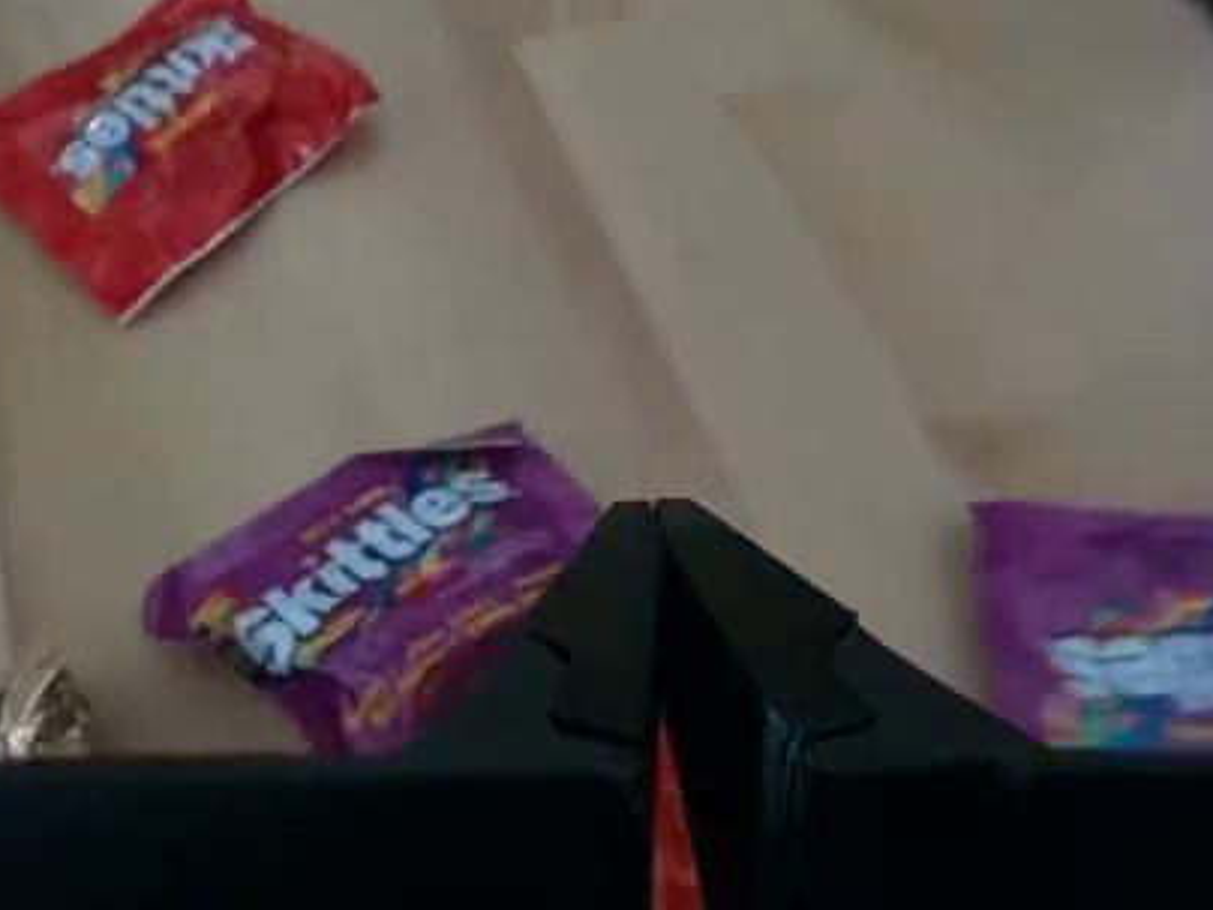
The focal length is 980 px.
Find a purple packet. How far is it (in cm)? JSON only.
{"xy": [382, 575], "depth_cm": 17.0}
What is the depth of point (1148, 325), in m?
0.23
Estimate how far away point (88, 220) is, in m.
0.21
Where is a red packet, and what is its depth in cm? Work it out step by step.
Pixel: (160, 118)
Edges: (26, 233), (277, 22)
Span in the image = sqrt((277 - 26)^2 + (233 - 22)^2) = 328 px
Physical span ≈ 7.6 cm
Depth = focal length * physical span / span in the image = 980 * 7.6 / 328 = 22.7 cm
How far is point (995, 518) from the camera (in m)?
0.19
